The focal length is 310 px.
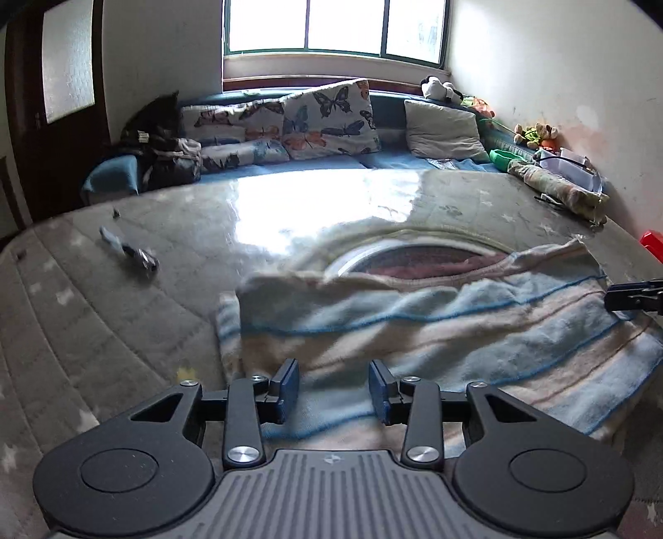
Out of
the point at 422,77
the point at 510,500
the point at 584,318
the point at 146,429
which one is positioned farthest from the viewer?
the point at 422,77

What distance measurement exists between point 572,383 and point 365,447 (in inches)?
6.82

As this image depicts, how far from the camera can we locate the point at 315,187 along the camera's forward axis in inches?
15.96

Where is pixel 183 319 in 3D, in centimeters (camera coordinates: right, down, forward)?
(-11.3, 2.2, 21.0)

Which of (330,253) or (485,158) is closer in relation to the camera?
(330,253)

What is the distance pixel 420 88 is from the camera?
6.651 ft

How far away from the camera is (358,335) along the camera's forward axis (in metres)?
0.188

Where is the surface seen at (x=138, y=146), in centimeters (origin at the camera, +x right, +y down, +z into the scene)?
(-89.3, -65.1, 107.2)

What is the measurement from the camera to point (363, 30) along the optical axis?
77.97 inches

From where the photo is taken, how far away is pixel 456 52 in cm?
208.0

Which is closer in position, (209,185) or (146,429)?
(146,429)

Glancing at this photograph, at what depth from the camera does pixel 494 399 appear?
0.270ft

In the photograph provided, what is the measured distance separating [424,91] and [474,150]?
2.075ft

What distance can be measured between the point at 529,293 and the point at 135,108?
6.931 feet

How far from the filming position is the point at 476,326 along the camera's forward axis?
0.209 meters

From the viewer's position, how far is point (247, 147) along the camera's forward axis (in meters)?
1.439

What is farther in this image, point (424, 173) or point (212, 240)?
point (424, 173)

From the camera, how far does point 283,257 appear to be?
10.84 inches

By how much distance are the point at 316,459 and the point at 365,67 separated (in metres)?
2.842

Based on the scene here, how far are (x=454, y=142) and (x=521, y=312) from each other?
6.446ft

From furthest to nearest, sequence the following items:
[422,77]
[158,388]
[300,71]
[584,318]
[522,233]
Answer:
[422,77], [300,71], [522,233], [584,318], [158,388]

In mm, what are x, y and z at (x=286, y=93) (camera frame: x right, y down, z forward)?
(-291, -1182, 1559)

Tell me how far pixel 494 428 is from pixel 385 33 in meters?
3.086
